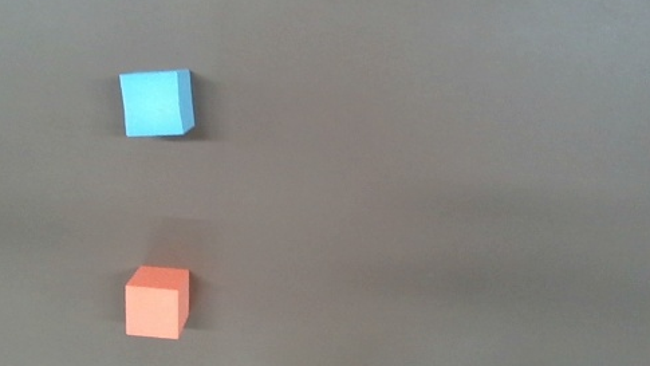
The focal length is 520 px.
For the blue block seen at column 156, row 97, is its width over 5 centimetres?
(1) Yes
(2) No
(1) Yes

